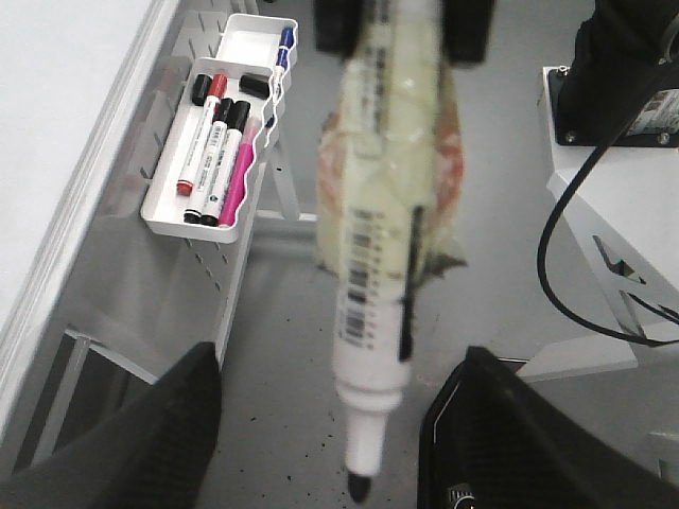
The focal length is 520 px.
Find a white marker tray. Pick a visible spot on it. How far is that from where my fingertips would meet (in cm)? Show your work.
Where the fingertips would meet: pixel (338, 382), depth ≈ 11.6 cm
White marker tray: pixel (248, 47), depth ≈ 62.8 cm
Forward = object depth - fingertip depth = 62.8 - 11.6 = 51.2 cm
Right of the fingertips ≈ -10.9 cm
Down from the fingertips ≈ -25.6 cm
Straight-line distance = sqrt(forward^2 + right^2 + down^2) = sqrt(51.2^2 + (-10.9)^2 + (-25.6)^2) = 58.3 cm
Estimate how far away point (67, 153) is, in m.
0.30
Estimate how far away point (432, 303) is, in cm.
112.5
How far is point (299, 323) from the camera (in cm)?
110.5
